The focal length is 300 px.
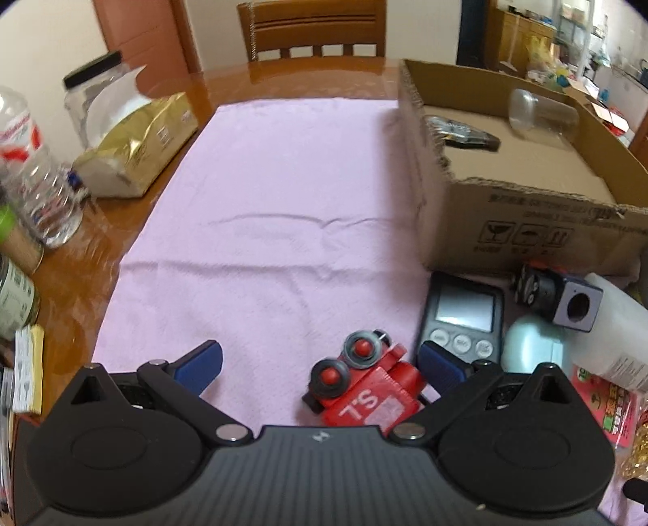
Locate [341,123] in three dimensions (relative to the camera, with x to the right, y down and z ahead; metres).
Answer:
(0.023, -0.165, 0.305)

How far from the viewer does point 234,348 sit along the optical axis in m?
0.169

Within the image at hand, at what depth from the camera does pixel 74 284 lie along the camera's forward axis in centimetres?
20.9

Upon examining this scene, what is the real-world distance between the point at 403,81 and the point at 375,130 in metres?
0.064

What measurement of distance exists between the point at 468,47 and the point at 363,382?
4.277 metres

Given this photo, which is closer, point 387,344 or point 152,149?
point 387,344

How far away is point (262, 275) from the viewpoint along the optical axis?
19.7cm

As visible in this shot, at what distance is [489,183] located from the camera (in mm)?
127

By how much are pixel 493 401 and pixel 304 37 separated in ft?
2.789

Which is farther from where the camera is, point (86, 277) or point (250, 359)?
point (86, 277)

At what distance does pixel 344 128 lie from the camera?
0.976ft

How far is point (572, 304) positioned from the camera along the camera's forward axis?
0.125 m

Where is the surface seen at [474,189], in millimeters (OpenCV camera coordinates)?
(75, -41, 130)

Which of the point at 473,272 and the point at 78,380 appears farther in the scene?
the point at 473,272

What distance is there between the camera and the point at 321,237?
0.697 ft

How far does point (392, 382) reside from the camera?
0.128m

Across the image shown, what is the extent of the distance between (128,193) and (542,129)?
49.2cm

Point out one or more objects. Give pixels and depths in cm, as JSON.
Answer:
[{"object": "timer", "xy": [463, 320], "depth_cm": 16.1}, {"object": "red toy", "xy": [364, 384], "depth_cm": 12.7}, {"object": "pink cloth", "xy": [263, 202], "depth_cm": 23.8}, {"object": "box", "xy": [527, 202], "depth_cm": 13.0}]
